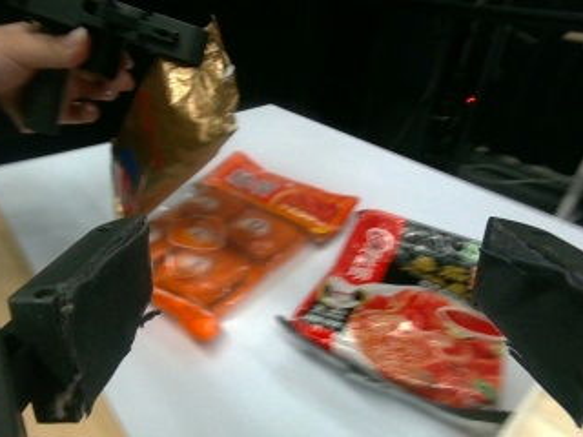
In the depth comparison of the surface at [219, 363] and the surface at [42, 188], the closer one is the surface at [219, 363].
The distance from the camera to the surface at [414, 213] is 47.4 cm.
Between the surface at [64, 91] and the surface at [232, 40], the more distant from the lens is the surface at [232, 40].
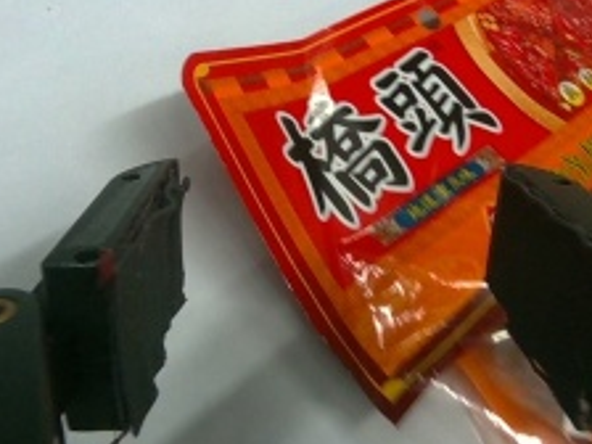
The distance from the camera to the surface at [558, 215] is 8.2 cm.
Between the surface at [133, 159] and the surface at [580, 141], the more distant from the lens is the surface at [580, 141].
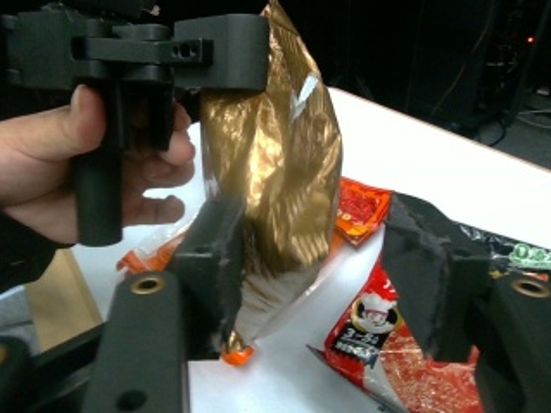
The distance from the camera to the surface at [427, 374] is 23.7 cm.
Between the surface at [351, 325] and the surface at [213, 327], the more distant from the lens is the surface at [351, 325].
